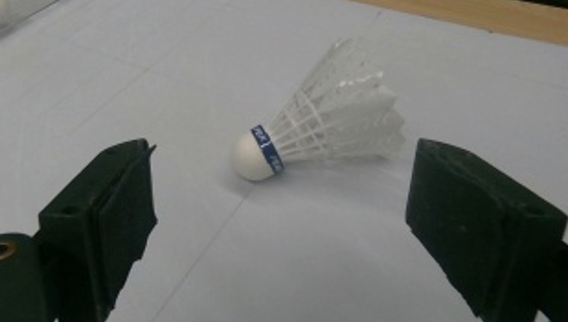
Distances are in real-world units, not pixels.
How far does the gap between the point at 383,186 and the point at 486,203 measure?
0.128 metres

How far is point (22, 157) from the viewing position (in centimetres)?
21.7

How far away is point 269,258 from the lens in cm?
18.1

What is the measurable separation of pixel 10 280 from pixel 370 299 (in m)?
0.143

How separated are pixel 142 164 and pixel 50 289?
3.4cm

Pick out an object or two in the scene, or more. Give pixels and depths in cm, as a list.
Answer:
- shuttlecock [320,124]: 18.8 cm

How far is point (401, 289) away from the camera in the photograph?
0.174 m

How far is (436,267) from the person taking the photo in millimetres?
181

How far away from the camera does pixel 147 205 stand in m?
0.094

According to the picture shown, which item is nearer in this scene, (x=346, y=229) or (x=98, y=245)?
(x=98, y=245)

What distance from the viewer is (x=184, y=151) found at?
222 millimetres

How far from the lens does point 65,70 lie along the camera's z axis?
0.883 ft

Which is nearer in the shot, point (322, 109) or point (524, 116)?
point (322, 109)

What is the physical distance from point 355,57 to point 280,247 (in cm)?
9.3

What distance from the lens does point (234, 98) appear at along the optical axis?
9.87 inches

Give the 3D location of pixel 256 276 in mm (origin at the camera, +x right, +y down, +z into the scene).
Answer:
(-12, 51, 175)

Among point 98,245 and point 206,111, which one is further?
point 206,111

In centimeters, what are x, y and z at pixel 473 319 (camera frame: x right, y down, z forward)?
(7.5, 6.3, 16.7)
